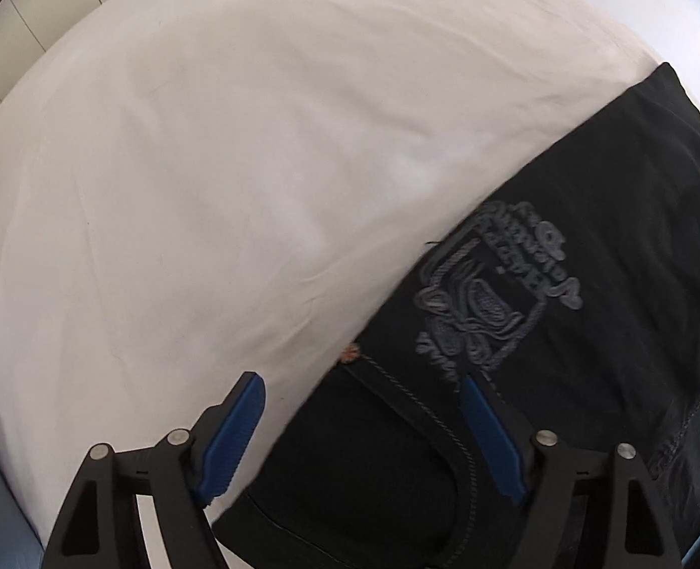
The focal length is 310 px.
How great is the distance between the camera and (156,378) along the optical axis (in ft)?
0.36

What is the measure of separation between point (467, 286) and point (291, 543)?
0.416ft

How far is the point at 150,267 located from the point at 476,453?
0.16 metres

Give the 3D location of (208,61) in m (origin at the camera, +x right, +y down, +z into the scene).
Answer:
(-0.098, -0.152, 0.154)

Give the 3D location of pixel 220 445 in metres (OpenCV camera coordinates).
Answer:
(-0.035, 0.043, 0.069)

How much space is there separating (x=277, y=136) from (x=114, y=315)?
118mm

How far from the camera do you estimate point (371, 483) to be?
0.10 m

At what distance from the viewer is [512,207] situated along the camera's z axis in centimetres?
12.2

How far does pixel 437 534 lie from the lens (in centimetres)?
8.9

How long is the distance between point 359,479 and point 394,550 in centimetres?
3.8

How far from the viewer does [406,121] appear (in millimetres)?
135

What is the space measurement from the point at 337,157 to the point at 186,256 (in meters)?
0.08

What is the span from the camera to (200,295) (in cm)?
11.7

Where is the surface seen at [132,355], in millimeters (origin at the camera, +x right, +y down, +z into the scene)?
(-100, 32, 113)

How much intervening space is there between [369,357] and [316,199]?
67mm

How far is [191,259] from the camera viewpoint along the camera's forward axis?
121 millimetres

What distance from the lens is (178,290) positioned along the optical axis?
0.388ft

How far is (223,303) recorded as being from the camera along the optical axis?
116 millimetres
